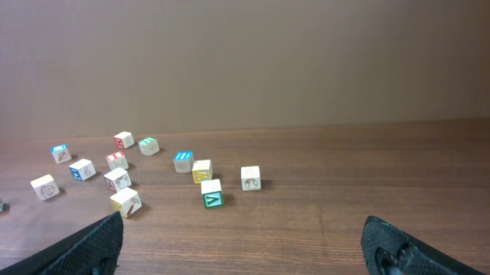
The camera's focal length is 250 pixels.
Would the green-faced cube at x=211, y=193 have to shift right in the image to move horizontally toward the small wooden cube at x=126, y=202?
A. yes
B. no
B
Suppose a coordinate system puts the small wooden cube at x=126, y=202 at a lower x than the green-faced cube at x=211, y=193. Toward which image side, left or right, does x increase?
A. left
B. right
B
